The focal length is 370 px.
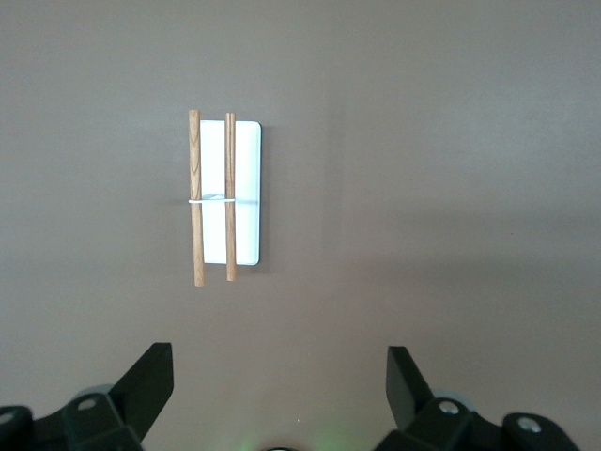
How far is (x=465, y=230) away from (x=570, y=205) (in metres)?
0.172

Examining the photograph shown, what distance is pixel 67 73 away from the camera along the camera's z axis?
0.599 m

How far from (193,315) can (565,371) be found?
2.187 ft

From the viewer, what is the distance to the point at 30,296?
668 mm

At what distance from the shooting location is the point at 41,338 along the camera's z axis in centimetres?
68.1

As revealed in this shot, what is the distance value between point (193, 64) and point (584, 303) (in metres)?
0.765

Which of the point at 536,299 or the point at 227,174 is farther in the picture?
the point at 536,299

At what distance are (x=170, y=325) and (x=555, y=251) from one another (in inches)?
26.85

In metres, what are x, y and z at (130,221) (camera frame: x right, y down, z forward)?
(-0.302, -0.015, 0.635)

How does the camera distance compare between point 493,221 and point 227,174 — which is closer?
point 227,174

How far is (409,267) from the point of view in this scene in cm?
62.1

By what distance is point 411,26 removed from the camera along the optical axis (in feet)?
1.836

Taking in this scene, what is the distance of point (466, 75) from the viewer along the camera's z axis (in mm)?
567

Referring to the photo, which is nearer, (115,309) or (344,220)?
(344,220)

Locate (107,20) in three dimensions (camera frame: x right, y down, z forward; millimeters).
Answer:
(-317, -338, 583)

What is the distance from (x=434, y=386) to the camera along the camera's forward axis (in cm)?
65.3

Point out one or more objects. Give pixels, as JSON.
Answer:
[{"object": "rack", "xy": [225, 196]}]

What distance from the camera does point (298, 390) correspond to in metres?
0.670
